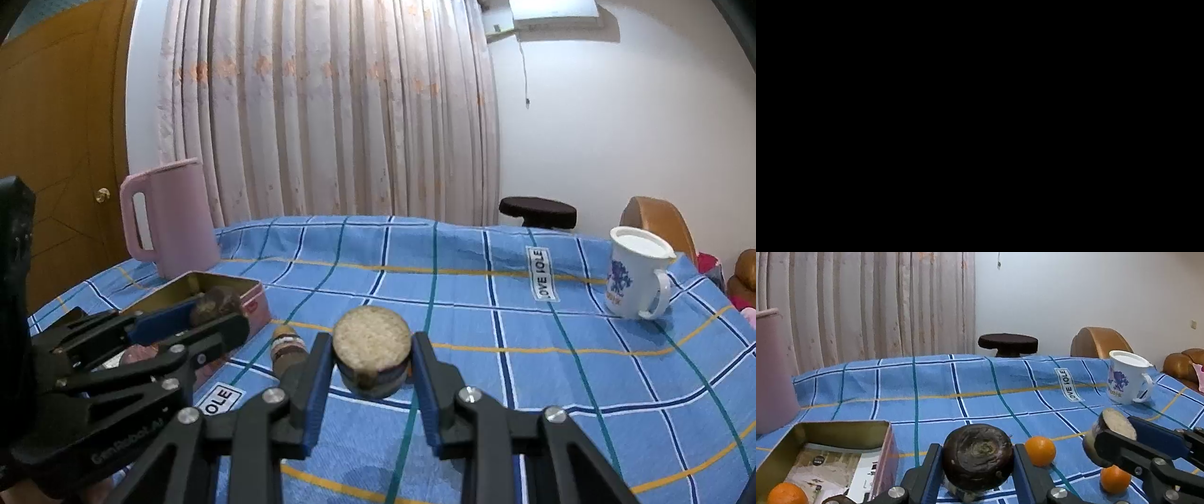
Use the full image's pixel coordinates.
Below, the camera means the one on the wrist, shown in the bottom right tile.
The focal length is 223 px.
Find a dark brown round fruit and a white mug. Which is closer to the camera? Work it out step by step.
Dark brown round fruit: at (978, 457), depth ≈ 10.7 cm
White mug: at (1127, 379), depth ≈ 37.6 cm
Comparison: 10.7 < 37.6
Closer: dark brown round fruit
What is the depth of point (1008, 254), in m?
2.24
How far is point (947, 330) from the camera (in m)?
2.14
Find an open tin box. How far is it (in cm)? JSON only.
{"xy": [887, 433], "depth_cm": 22.2}
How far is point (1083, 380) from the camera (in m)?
0.46
